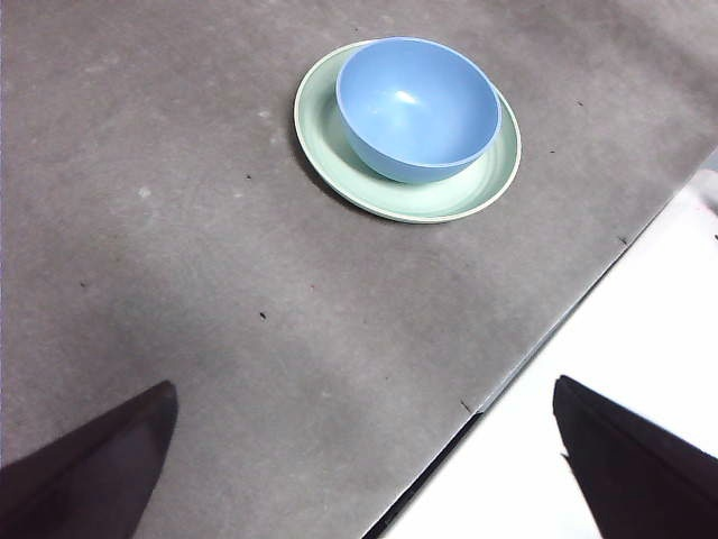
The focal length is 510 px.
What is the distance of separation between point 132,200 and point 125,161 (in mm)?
38

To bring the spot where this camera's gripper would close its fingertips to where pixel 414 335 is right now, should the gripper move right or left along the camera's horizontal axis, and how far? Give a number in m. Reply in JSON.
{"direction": "right", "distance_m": 0.034}

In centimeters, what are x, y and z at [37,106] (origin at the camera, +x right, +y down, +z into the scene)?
(-26.7, -13.3, 41.4)

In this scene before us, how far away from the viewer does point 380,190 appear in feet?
1.395

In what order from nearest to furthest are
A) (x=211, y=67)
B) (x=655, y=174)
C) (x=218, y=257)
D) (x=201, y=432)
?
(x=201, y=432)
(x=218, y=257)
(x=211, y=67)
(x=655, y=174)

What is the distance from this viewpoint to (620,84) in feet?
1.811

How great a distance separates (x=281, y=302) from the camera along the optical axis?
371 millimetres

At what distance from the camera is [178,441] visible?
1.048 ft

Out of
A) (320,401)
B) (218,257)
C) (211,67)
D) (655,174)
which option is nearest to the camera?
(320,401)

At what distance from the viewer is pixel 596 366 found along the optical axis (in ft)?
1.290

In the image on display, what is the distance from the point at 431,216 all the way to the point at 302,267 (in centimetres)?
11.6

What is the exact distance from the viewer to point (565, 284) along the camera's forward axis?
1.385ft

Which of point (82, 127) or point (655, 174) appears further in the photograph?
point (655, 174)

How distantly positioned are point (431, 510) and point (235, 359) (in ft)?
0.529

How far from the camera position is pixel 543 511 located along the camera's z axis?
33.8cm

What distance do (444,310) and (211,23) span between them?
352mm

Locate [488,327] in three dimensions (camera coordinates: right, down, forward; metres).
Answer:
(0.093, 0.044, 0.392)

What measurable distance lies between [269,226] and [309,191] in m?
0.047

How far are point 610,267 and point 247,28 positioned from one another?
15.85 inches

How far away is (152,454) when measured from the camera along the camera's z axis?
0.359ft

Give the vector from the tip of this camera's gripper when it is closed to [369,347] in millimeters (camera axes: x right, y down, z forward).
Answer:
(1, 26, 244)

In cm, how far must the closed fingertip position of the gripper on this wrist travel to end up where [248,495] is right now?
23.0

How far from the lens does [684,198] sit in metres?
0.491

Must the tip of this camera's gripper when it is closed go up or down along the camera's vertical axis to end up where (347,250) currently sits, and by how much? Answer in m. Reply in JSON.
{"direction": "up", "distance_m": 0.045}

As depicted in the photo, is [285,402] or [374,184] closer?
[285,402]

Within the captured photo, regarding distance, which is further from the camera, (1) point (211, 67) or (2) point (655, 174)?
(2) point (655, 174)

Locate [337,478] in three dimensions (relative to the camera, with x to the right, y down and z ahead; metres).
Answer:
(-0.019, 0.133, 0.325)
